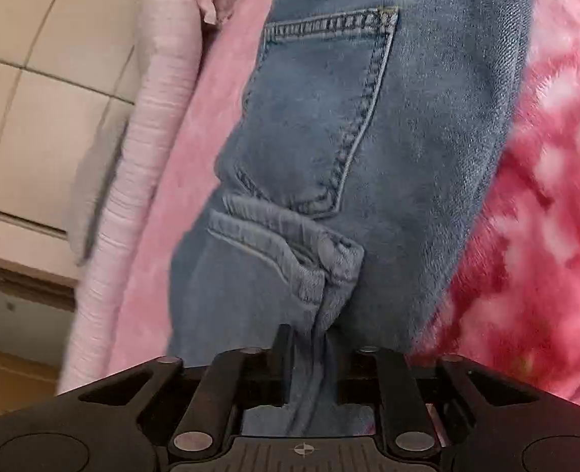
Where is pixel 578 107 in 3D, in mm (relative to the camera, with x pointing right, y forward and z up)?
(95, 93, 43)

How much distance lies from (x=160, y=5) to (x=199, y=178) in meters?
0.443

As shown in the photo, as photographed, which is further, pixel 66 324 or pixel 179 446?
pixel 66 324

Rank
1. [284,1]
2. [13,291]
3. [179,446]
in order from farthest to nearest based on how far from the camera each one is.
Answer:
[13,291] > [284,1] > [179,446]

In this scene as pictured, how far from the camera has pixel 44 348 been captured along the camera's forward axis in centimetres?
294.9

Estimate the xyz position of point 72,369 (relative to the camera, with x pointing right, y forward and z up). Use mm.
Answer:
(-619, 899, -373)

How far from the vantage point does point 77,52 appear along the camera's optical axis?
66.64 inches

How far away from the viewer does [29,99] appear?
166.6cm

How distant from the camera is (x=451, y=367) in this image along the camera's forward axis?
0.081m

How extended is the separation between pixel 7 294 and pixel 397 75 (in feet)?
11.868

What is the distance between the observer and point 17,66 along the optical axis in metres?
1.568

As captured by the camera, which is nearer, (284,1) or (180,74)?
(284,1)

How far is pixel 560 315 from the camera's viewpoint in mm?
90

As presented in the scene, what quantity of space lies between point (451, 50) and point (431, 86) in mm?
16

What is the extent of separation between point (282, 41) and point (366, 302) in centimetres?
14.8

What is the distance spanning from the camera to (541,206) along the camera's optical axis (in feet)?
0.334

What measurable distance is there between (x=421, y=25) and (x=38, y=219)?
7.728 feet

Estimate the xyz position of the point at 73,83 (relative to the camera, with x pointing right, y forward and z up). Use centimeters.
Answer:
(-120.9, 174.6, 85.0)

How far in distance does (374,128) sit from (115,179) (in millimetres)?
798

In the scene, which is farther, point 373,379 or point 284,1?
point 284,1

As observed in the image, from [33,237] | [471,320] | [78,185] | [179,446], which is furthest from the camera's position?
[33,237]

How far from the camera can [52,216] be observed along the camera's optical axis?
1.932 meters

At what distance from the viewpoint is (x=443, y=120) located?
117 millimetres
